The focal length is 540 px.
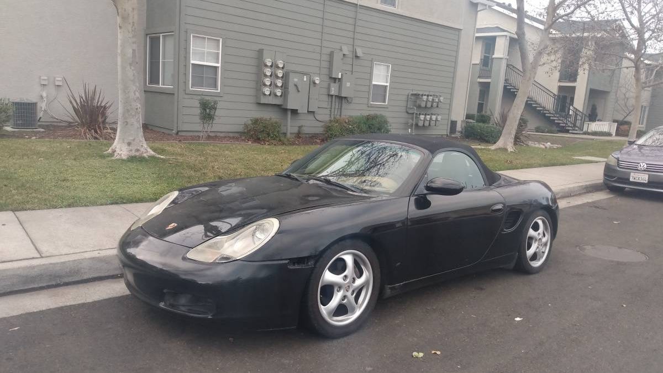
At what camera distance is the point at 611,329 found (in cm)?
425

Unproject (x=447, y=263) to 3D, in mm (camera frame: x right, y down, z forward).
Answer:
(969, 648, 4562)

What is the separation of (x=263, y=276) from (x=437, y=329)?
1.50m

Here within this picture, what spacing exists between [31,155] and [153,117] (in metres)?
5.22

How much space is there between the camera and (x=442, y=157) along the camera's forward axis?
4.82 meters

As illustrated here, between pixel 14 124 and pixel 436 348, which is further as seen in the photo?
pixel 14 124

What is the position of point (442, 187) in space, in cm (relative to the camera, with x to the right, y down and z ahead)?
(88, 1, 430)

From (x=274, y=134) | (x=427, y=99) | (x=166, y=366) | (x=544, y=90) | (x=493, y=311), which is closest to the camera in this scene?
(x=166, y=366)

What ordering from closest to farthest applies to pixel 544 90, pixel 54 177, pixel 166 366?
pixel 166 366 < pixel 54 177 < pixel 544 90

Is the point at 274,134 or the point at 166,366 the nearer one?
the point at 166,366

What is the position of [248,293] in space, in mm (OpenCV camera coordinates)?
(-509, 661, 3359)

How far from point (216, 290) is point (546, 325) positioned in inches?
102

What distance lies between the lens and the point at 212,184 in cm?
475

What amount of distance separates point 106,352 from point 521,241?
12.5ft

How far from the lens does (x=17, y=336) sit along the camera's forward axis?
358cm

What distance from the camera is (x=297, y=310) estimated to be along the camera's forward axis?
3.54 m

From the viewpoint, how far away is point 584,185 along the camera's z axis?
37.3 ft

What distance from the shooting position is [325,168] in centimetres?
493

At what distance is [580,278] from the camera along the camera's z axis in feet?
18.0

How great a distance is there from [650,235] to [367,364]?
5.95 meters

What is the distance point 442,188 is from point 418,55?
50.0ft

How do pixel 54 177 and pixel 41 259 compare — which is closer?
pixel 41 259

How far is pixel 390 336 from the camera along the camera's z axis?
153 inches
